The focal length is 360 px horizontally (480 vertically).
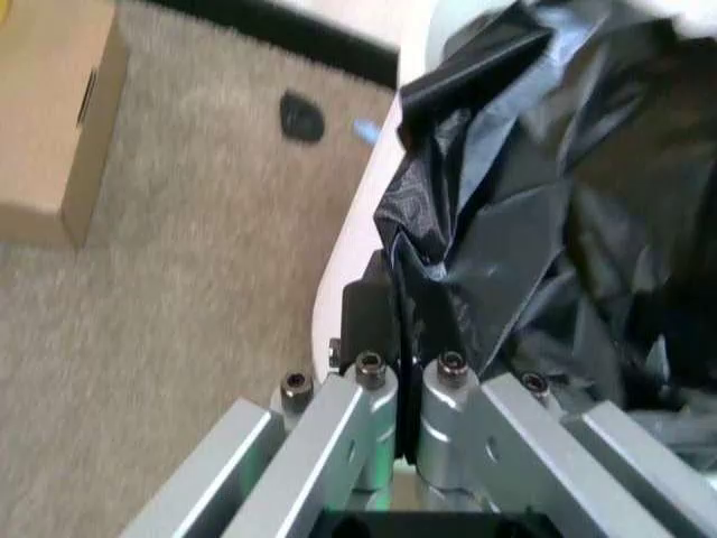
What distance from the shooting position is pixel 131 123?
394 millimetres

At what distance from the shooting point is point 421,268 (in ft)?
0.405

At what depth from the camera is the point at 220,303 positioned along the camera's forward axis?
0.373 metres

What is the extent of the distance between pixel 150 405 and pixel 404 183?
0.983 feet

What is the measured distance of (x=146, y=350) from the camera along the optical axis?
33.3 cm

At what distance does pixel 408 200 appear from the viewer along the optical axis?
0.132m

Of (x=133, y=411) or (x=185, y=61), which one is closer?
(x=133, y=411)

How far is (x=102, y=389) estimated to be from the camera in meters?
0.311

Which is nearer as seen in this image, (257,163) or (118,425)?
(118,425)

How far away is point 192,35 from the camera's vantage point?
0.457 m

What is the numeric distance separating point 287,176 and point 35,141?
237 mm

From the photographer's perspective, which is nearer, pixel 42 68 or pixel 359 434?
pixel 359 434

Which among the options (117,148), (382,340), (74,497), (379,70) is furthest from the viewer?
(379,70)

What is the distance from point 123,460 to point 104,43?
0.292m

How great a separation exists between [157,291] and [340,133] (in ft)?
0.911

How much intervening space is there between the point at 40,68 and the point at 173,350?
21.8 centimetres

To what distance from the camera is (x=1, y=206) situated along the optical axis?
11.04 inches

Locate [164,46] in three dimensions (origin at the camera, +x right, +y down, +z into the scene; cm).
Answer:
(-23.8, -20.5, 43.7)

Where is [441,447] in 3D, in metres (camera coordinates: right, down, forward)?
(0.020, 0.032, 0.089)

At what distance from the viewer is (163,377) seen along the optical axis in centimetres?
33.2

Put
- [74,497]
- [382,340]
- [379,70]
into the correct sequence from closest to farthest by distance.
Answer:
[382,340], [74,497], [379,70]

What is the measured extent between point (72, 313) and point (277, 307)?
0.602 ft

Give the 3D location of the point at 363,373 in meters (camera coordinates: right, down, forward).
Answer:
(0.001, 0.019, 0.089)
